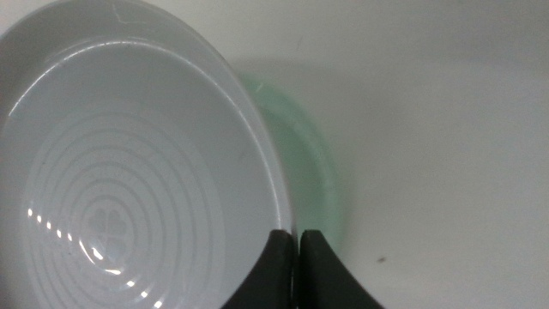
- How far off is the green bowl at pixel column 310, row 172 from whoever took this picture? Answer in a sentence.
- I'd say 23.4 centimeters.
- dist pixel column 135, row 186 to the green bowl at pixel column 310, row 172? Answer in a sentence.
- My estimate is 10.8 centimeters.
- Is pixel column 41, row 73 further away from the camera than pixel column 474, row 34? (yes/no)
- no
